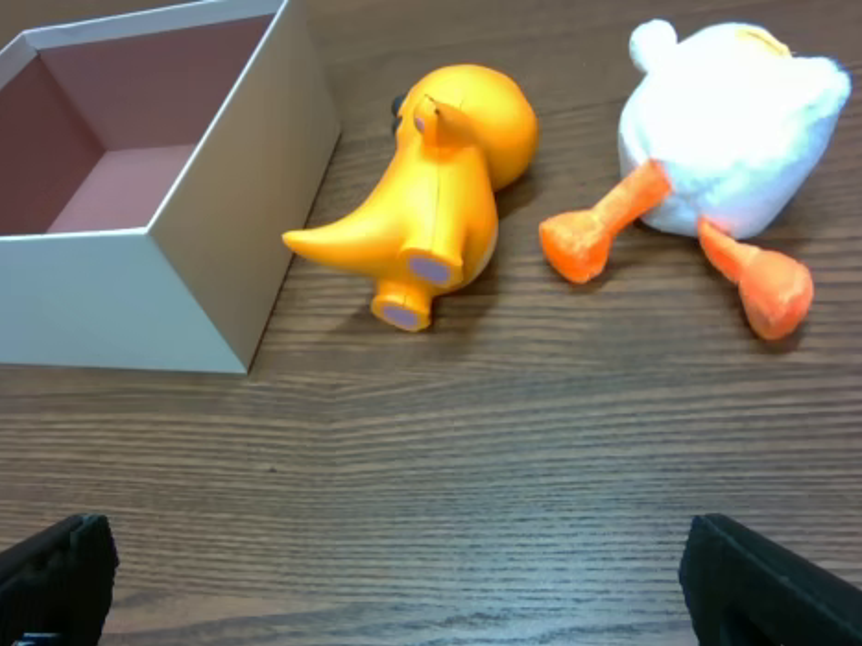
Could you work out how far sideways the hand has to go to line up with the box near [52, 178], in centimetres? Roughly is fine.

It's 22 cm to the left.

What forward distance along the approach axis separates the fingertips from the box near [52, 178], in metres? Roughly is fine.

Something like 0.32 m.

